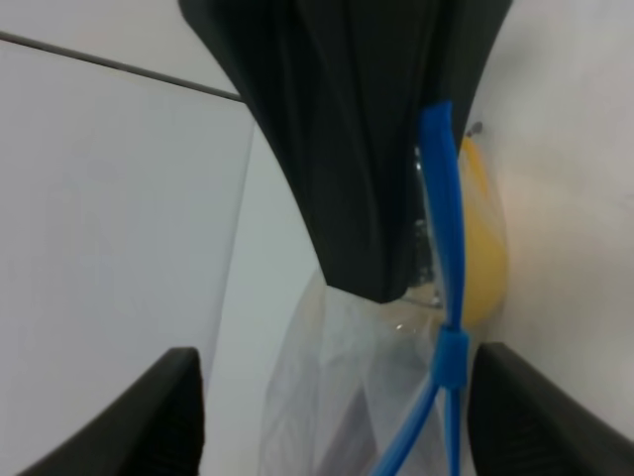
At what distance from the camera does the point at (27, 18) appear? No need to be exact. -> 47 centimetres
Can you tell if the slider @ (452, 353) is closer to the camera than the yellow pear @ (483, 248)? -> yes
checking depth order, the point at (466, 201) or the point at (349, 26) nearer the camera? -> the point at (349, 26)
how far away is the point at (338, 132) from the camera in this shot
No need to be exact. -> 11 centimetres
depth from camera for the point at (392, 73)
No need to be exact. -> 10 centimetres
